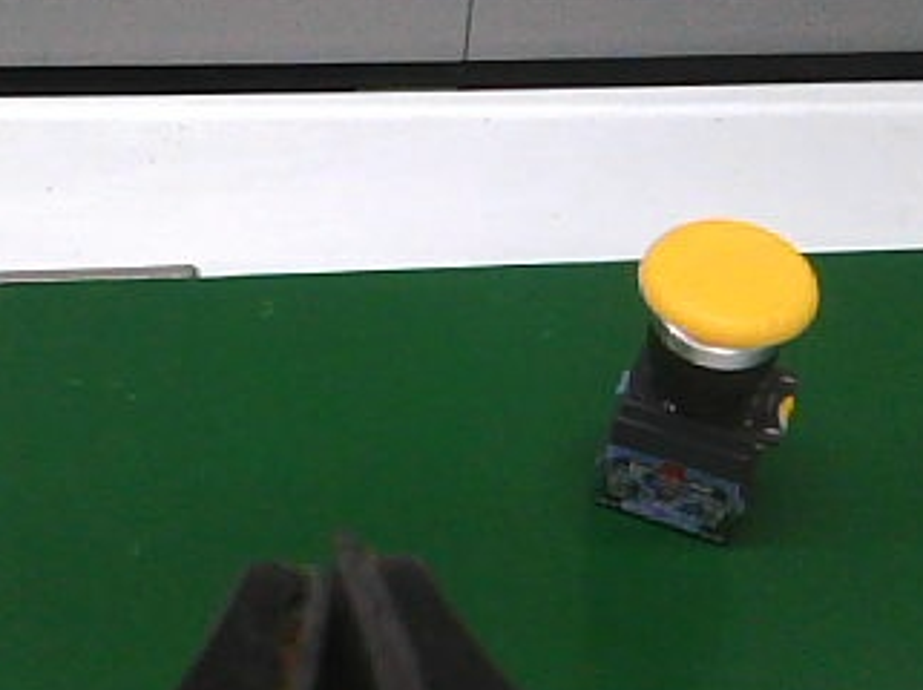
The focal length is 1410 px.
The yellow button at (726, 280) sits 0.31 meters from the camera.
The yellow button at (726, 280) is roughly 0.04 meters across.
